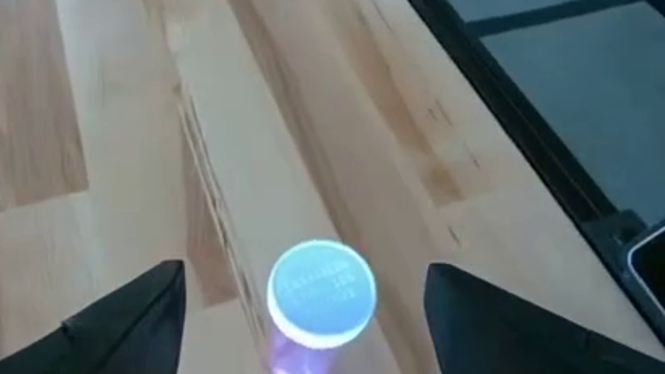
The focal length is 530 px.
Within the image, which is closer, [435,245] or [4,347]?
[4,347]

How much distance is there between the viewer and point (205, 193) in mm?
210

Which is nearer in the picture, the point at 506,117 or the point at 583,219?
the point at 583,219

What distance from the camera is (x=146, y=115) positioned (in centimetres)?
22.8

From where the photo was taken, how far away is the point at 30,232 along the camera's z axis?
0.620 feet

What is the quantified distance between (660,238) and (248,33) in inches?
7.71

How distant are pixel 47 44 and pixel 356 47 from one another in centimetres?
15.3

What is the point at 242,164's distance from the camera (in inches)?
8.66

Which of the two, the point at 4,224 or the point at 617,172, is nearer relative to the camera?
the point at 4,224

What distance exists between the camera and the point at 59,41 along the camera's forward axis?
0.247 meters

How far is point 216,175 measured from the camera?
0.215 metres

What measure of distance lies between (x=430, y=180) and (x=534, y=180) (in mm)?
45

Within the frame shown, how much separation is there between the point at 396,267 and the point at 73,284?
0.120m

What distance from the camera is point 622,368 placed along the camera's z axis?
69mm

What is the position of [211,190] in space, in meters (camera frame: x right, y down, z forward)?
(-0.050, 0.001, 0.211)

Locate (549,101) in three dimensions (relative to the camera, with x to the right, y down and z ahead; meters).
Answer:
(0.557, -0.223, 1.445)

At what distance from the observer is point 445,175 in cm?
23.1

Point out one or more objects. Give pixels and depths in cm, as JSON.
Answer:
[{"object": "pink medicine bottle", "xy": [320, 306], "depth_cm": 12.7}]
